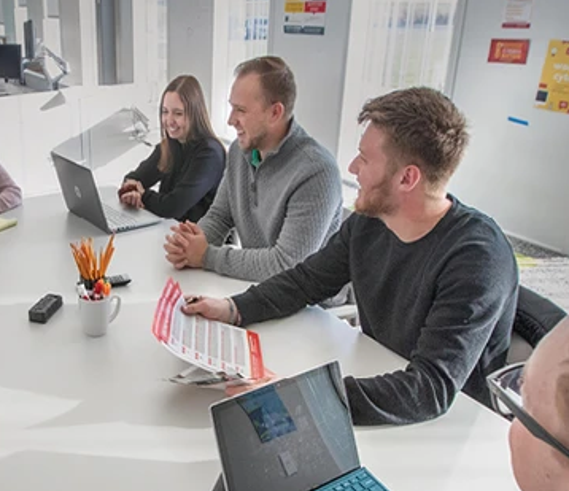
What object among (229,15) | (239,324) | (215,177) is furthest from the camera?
(229,15)

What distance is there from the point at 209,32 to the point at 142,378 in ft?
13.9

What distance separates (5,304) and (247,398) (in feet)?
3.54

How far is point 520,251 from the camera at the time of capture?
297 centimetres

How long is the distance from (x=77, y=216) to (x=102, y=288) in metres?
1.11

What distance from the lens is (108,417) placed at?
4.45ft

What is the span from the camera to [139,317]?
6.01 ft

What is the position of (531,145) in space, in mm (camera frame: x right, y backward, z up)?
(989, -2918, 397)

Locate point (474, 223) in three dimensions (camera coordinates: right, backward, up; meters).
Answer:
(0.44, -1.64, 0.05)

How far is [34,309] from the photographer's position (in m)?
1.78

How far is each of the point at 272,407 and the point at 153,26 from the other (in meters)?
5.95

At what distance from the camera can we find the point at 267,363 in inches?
63.5

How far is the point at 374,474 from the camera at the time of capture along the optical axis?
1.25m

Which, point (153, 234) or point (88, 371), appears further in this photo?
point (153, 234)

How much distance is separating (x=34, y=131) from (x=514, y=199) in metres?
2.60

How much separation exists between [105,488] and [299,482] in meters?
0.35

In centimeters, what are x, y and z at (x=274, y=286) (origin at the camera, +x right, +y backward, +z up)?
(-3, -188, -12)

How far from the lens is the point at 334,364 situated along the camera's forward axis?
1239 mm

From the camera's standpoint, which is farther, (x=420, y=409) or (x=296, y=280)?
(x=296, y=280)

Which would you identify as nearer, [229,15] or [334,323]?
[334,323]

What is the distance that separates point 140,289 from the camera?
79.4 inches

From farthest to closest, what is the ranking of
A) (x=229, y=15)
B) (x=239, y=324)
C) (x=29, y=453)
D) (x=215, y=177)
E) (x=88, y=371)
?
1. (x=229, y=15)
2. (x=215, y=177)
3. (x=239, y=324)
4. (x=88, y=371)
5. (x=29, y=453)

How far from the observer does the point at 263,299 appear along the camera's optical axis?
6.04ft
